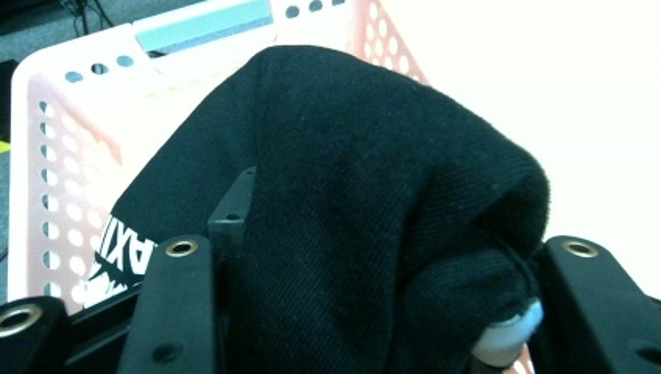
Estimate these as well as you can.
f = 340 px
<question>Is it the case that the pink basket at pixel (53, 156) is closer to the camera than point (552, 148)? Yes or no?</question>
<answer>yes</answer>
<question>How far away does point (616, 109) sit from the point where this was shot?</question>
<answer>25.3 cm</answer>
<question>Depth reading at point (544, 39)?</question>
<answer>28.1 cm</answer>
